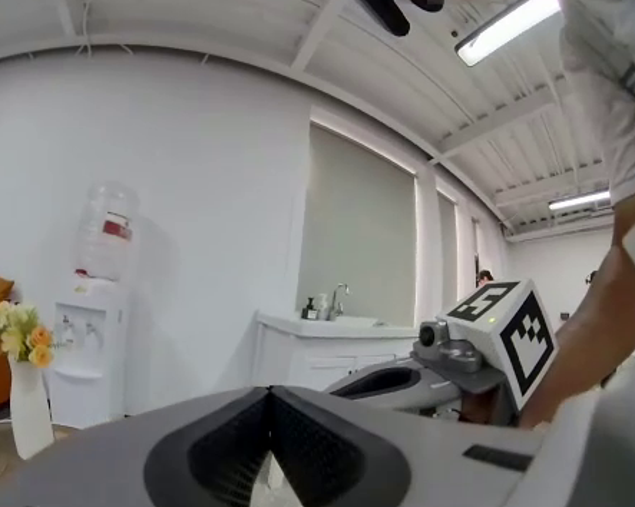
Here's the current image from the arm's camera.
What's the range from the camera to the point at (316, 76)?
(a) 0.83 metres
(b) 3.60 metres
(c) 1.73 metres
c
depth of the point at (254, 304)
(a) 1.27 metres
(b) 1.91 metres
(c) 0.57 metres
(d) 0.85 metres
a
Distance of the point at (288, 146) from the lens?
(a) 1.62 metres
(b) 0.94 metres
a
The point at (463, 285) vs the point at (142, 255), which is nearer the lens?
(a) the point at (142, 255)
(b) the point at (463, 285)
a
